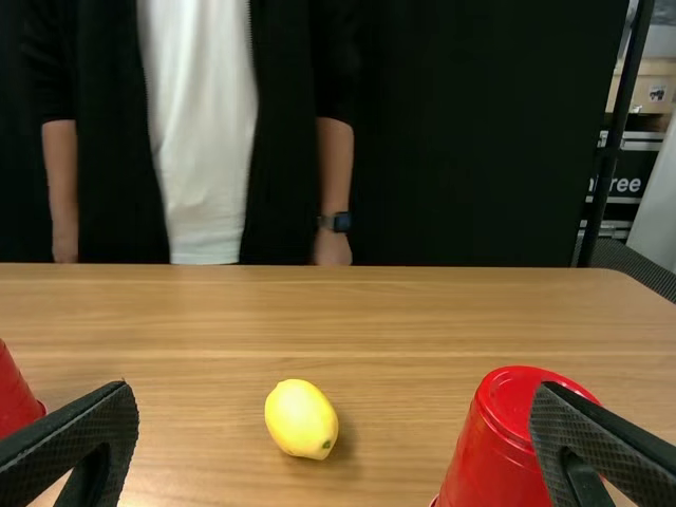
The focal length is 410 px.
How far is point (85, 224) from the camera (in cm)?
65.6
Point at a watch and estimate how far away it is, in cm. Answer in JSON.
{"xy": [339, 222], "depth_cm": 68.2}
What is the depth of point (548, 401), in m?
0.087
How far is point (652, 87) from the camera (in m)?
1.877
